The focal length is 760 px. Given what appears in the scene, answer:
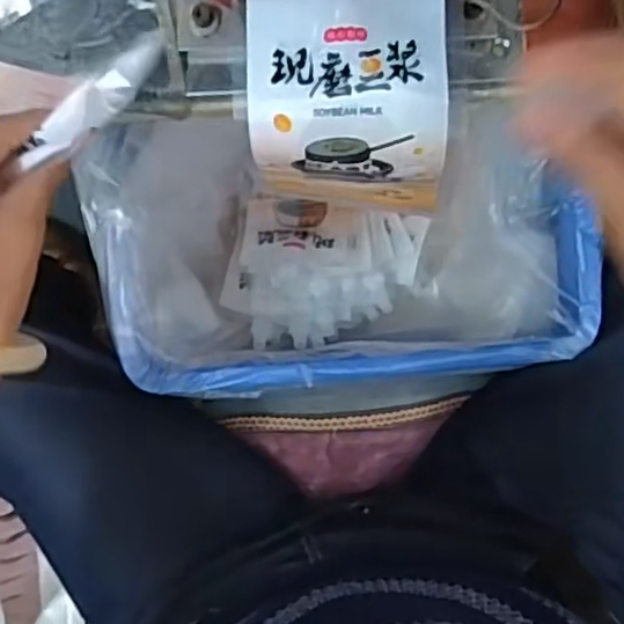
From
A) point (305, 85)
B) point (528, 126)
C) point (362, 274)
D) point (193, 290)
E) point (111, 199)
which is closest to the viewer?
point (528, 126)

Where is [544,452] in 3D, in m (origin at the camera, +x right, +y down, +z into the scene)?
(0.168, 0.101, 0.559)

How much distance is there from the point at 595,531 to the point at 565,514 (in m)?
0.024

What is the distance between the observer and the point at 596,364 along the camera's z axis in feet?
1.819

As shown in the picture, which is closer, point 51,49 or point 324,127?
point 324,127

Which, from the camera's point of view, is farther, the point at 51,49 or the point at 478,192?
the point at 478,192

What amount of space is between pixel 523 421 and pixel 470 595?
191 mm

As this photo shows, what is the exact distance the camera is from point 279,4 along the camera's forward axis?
14.09 inches

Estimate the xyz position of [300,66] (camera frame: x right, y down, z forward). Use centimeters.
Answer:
(-0.6, -11.6, 36.1)

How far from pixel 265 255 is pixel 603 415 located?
30.4 cm

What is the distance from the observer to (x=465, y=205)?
0.634 meters

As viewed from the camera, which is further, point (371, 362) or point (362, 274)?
point (362, 274)

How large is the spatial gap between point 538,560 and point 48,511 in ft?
1.180

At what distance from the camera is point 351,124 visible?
0.366 metres

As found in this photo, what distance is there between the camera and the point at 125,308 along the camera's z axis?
549 mm

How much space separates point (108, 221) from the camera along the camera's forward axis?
0.548 metres

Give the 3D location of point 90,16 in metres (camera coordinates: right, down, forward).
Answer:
(-0.121, -0.162, 0.413)

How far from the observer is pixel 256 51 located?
36.1cm

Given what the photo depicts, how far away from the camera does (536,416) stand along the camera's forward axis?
0.565 meters

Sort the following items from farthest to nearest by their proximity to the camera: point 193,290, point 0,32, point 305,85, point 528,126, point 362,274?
point 362,274 > point 193,290 > point 0,32 > point 305,85 > point 528,126

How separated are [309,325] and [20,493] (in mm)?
277

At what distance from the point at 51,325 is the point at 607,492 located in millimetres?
508

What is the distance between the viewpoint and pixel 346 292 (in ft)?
2.225
